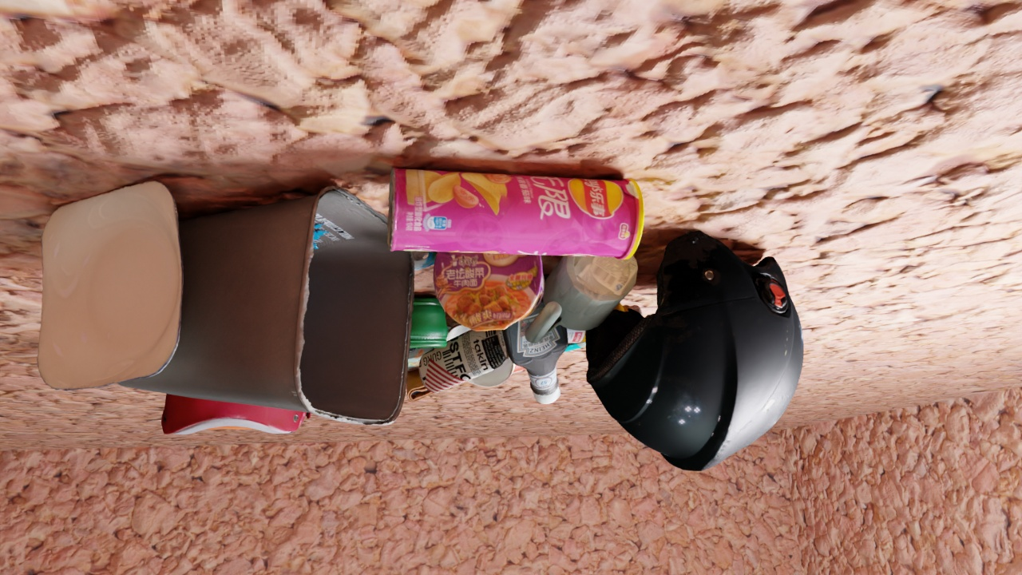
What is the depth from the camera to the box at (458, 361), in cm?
104.5
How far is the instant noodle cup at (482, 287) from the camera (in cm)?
75.6
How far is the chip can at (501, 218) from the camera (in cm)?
62.4
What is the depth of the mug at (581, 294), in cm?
80.4
